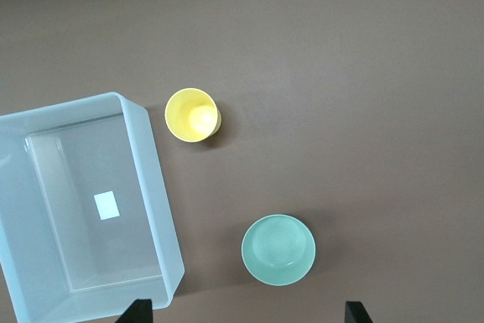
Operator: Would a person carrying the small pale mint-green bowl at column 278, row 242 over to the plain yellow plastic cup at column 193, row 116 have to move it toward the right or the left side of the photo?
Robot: left
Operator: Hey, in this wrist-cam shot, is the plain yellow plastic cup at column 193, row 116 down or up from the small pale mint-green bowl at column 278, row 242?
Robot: up
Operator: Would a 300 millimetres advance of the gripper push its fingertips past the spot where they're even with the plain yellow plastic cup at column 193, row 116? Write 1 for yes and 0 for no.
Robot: 0
